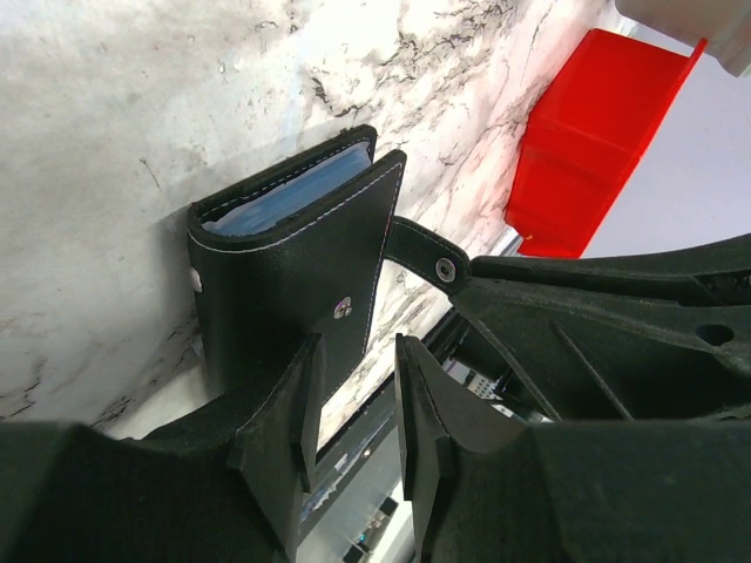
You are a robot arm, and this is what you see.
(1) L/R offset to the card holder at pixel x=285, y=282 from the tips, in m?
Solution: Just about 0.017 m left.
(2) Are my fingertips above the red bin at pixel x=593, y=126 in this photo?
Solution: No.
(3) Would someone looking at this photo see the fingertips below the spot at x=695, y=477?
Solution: No.
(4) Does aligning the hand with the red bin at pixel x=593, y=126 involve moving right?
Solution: yes
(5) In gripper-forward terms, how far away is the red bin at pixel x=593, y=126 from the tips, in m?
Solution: 0.205 m from the fingertips.
